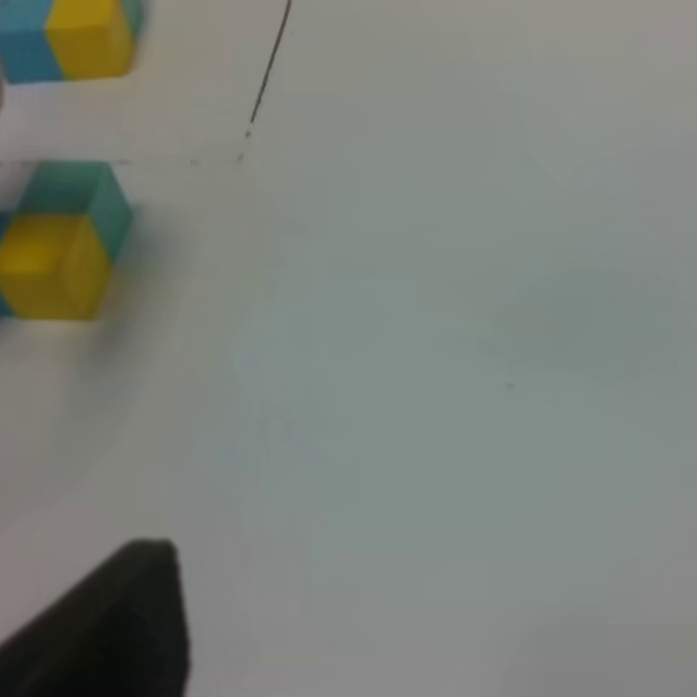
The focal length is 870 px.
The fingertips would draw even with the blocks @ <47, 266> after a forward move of 31.0cm.
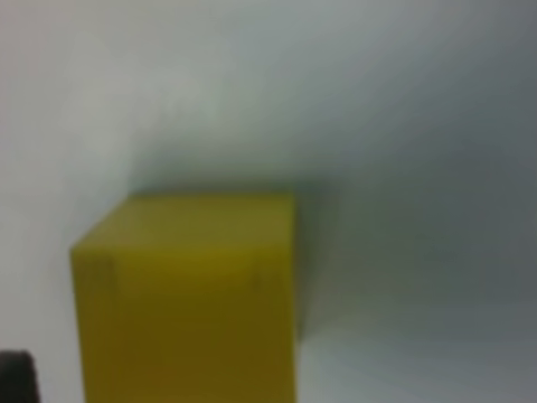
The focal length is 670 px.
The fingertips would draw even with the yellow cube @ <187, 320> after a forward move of 0.6cm.
